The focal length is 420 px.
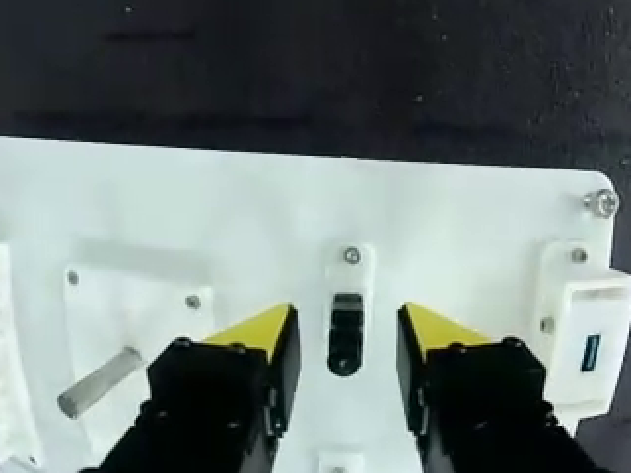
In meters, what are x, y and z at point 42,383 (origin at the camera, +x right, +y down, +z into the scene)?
(-0.124, 0.072, 0.152)

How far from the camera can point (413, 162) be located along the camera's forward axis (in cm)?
12.5

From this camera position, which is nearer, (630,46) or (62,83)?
(630,46)

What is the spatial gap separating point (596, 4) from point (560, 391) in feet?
0.472

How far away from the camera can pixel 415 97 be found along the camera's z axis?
129mm

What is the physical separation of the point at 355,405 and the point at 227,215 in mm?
78

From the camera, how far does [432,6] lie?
0.405 feet

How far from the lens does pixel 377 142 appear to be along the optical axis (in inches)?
5.21

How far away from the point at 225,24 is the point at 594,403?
7.22 inches

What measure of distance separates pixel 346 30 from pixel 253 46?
0.032 metres

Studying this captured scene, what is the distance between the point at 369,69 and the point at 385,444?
133 millimetres

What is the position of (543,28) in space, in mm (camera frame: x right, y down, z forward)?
(82, -73, 120)

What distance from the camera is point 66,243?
0.141 metres

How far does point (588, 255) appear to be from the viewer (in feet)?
0.395

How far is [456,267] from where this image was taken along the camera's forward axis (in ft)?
0.420

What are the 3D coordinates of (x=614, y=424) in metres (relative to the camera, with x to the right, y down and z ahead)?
(0.128, 0.094, 0.140)

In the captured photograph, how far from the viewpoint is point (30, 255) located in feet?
0.472

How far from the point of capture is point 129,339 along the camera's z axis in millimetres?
137

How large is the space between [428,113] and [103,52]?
126mm
